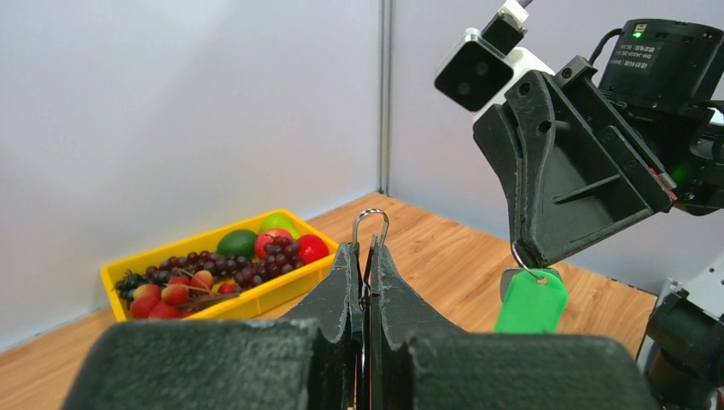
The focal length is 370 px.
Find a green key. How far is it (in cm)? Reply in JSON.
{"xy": [536, 298], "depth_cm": 14.5}
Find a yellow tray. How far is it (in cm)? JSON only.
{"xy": [275, 292], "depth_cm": 62.5}
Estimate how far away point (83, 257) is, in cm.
62.6
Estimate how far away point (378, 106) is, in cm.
104.6
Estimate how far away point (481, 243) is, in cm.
84.8
